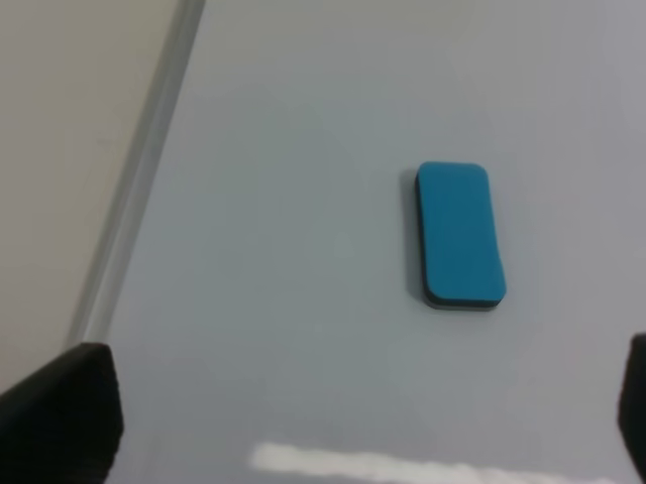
Behind pixel column 385, row 451, at a greater camera distance, sits pixel column 149, row 245, by 0.066 meters.
Pixel column 124, row 346 appears at a camera distance of 0.360 meters.
Along the camera's viewing axis, pixel column 204, row 462 is 0.324 meters out.
The distance from the camera to pixel column 461, row 373 is 0.368 meters.
Pixel column 369, row 136 sits 0.460 meters from the camera.
Pixel column 300, row 183 appears at a camera distance of 0.437 meters.
The Euclidean distance from pixel column 124, row 346 to pixel column 204, row 462 measures 0.085 meters.
